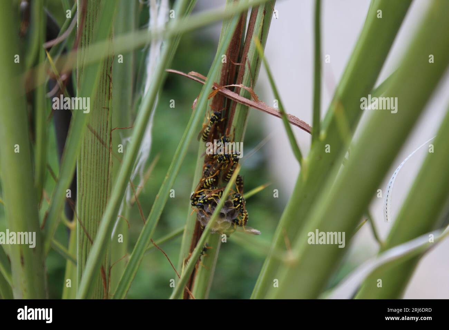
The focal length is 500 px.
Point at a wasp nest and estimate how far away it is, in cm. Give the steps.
Location: (222, 219)
Edge pixels: (198, 211), (260, 231)
Apparent size = sqrt((260 - 198)**2 + (231 - 211)**2) = 65 px
Physical size ~ 2.6 cm
Distance = focal length * physical size / apparent size = 500 * 2.6 / 65 = 20.0 cm
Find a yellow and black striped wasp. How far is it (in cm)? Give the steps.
Location: (239, 203)
Edge pixels: (238, 175), (241, 226)
Apparent size = sqrt((241 - 238)**2 + (226 - 175)**2) = 51 px
Physical size ~ 2.2 cm
Distance = focal length * physical size / apparent size = 500 * 2.2 / 51 = 21.6 cm
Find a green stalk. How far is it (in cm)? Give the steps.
Location: (170, 173)
Edge pixels: (118, 297), (237, 16)
Apparent size = sqrt((237 - 118)**2 + (297 - 16)**2) = 305 px
Physical size ~ 10.4 cm
Distance = focal length * physical size / apparent size = 500 * 10.4 / 305 = 17.0 cm
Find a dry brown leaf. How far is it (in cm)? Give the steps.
Location: (244, 99)
Edge pixels: (167, 68), (310, 128)
Apparent size = sqrt((310 - 167)**2 + (128 - 68)**2) = 155 px
Physical size ~ 5.8 cm
Distance = focal length * physical size / apparent size = 500 * 5.8 / 155 = 18.7 cm
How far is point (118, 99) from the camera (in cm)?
21.5
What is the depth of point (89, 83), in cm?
14.9
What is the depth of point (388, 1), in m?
0.120
